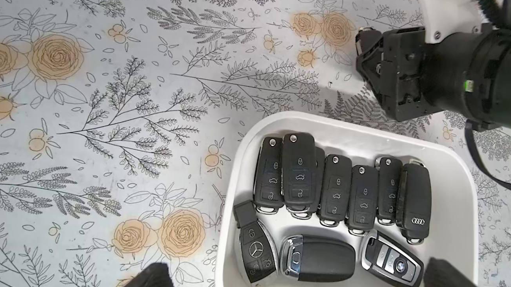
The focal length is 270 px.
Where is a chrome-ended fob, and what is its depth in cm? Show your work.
Position in the image: (389, 262)
Opposite edges: (380, 278), (401, 246)
Size in pixels = sqrt((401 - 380)^2 + (278 - 246)^2) = 38 px
Real size: about 3.9 cm
Depth = focal length * real size / size in pixels = 270 * 3.9 / 38 = 27.7 cm
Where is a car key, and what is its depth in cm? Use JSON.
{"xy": [363, 199], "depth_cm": 28.5}
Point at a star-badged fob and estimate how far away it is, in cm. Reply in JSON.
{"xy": [255, 249], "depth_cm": 24.6}
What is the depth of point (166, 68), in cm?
26.1
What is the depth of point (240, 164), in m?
0.206
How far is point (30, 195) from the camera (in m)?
0.215
